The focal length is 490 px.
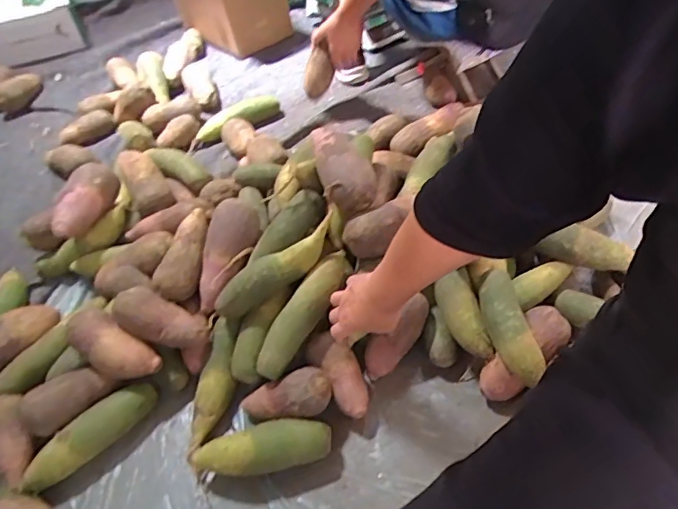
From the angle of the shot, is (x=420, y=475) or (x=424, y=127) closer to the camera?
(x=420, y=475)

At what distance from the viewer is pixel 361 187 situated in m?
0.725

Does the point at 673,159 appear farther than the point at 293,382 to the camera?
No

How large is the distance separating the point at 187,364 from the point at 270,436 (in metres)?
0.196

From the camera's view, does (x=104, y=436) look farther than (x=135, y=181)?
No

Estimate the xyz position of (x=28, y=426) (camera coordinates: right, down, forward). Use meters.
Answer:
(-0.431, 0.240, 0.715)

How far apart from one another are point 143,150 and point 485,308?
810 mm

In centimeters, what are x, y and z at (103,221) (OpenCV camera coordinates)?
(-43.2, -6.0, 94.7)

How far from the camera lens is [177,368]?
76.2cm

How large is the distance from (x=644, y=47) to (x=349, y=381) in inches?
23.21

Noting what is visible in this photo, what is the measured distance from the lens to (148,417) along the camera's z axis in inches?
29.47

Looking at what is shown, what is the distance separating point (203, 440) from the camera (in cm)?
69.8

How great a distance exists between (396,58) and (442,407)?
115.8cm

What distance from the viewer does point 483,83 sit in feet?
4.090

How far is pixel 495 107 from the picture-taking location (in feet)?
0.979

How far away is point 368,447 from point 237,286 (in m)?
0.294

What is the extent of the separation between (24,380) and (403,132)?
31.66 inches

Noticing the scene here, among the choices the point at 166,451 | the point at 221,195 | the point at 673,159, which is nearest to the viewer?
the point at 673,159

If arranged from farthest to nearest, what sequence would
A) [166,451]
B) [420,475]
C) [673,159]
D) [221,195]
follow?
1. [221,195]
2. [166,451]
3. [420,475]
4. [673,159]

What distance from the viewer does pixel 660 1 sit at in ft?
0.570

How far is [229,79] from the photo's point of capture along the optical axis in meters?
1.440

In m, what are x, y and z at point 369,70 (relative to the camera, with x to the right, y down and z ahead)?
(0.088, -0.511, 1.385)

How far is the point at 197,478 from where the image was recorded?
68.6 cm
